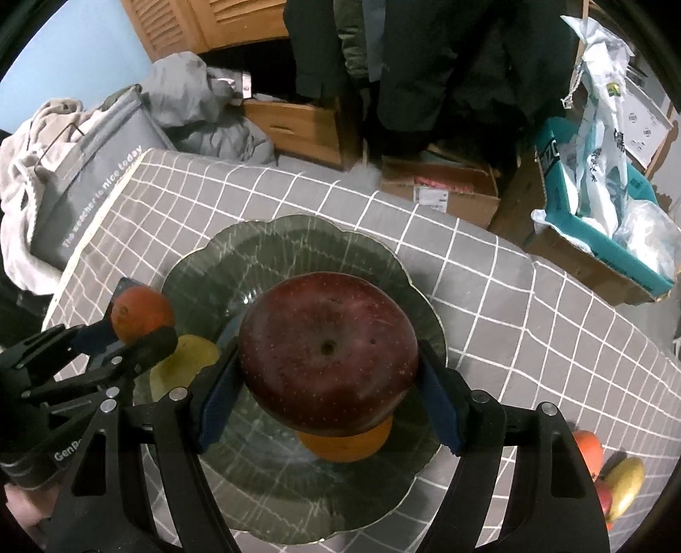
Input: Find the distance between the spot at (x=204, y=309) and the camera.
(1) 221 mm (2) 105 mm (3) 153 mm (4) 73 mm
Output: (1)
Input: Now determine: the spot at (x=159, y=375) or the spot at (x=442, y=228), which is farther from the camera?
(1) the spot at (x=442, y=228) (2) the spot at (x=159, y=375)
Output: (1)
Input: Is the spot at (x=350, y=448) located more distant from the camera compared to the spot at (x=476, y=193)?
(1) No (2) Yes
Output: (1)
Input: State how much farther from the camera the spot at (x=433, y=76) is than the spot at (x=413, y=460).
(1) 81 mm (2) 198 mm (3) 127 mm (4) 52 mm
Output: (3)
